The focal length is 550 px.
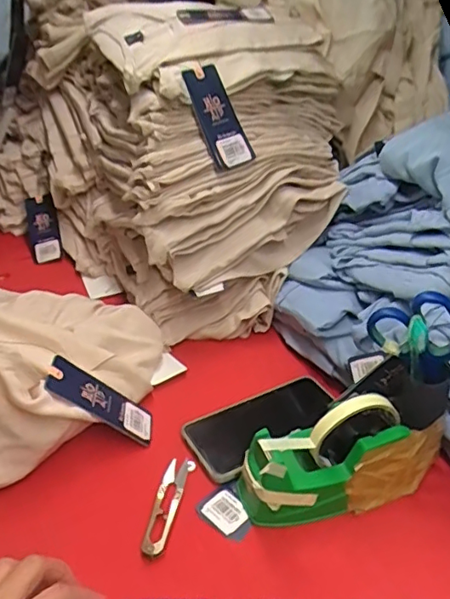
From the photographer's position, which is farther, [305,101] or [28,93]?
[28,93]

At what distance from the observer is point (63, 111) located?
815 mm

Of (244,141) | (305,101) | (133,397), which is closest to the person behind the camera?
(133,397)

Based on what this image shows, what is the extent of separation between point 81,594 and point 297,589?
181 mm

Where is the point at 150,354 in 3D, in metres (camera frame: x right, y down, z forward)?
(-0.083, 0.061, 0.620)

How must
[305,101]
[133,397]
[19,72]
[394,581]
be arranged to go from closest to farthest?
[394,581] → [133,397] → [305,101] → [19,72]

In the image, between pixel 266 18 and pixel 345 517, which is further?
pixel 266 18

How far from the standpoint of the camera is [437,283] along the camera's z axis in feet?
1.71

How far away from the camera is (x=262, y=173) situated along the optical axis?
662 mm

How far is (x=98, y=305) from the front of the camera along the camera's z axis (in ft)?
2.21

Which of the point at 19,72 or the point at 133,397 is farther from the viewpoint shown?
the point at 19,72

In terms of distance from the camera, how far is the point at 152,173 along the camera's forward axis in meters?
0.62

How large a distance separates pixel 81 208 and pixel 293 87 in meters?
0.35

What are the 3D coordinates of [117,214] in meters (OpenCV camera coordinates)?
(-0.136, -0.107, 0.709)

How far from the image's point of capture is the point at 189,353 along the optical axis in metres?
0.66

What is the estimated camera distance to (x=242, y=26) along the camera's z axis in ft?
2.37

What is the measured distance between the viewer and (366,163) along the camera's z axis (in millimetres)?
672

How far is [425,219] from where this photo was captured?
56.2 cm

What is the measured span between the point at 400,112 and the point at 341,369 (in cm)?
40.6

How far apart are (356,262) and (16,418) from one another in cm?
38.3

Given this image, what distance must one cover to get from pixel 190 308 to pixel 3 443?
27.3 cm

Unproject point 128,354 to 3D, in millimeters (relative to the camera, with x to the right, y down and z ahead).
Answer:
(-103, 59, 596)

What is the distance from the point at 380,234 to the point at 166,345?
0.27m
